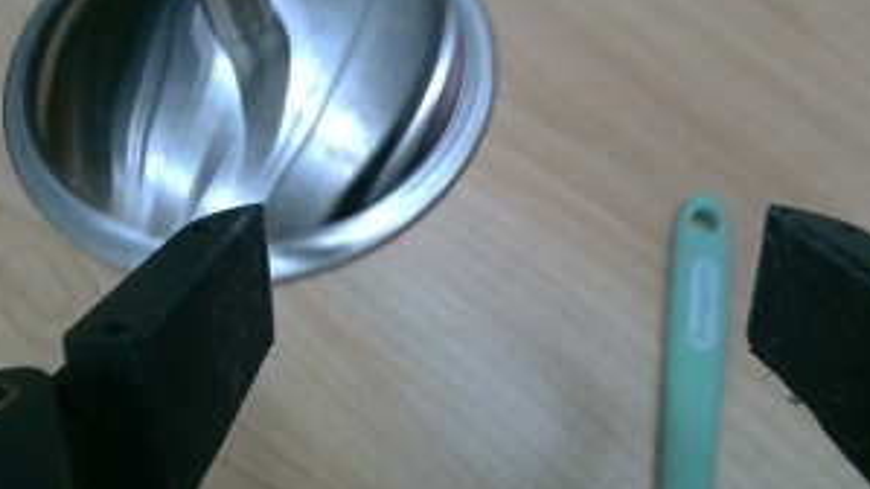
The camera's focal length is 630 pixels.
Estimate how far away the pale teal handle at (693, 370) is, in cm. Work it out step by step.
Actual span ~ 1.4 cm
Opposite edges: (668, 370), (723, 372)
Apparent span = sqrt((723 - 668)**2 + (372 - 370)**2) = 55 px
Depth = focal length * actual span / apparent span = 630 * 1.4 / 55 = 16.0 cm
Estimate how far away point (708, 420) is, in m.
0.154
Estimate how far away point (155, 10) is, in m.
0.201
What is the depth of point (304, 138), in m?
0.182
